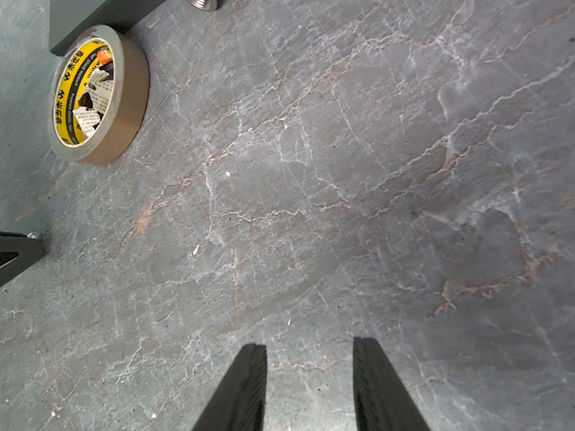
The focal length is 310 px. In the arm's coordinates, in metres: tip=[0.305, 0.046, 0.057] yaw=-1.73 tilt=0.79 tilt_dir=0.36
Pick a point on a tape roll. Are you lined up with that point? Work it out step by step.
Tape roll: pixel (98, 147)
Where the gripper would land if it went straight down: (361, 332)
Error right in the image ≈ -0.187 m
Error up in the image ≈ 0.102 m
Image right, in the arm's axes = (cos(yaw), sin(yaw)) = (cos(-1.73), sin(-1.73)) = (-0.159, -0.987)
Image up, in the arm's axes = (-sin(yaw), cos(yaw)) = (0.987, -0.159)
Move = error right × image right + error up × image up = -0.187 × (-0.159, -0.987) + 0.102 × (0.987, -0.159) = (0.130, 0.168) m
New position = tip + move = (0.305, 0.046) + (0.130, 0.168) = (0.435, 0.214) m
Distance to move = √(0.130² + 0.168²) = 0.212 m
Lined up (within 0.02 m)? 0.212 ≥ 0.02, so no
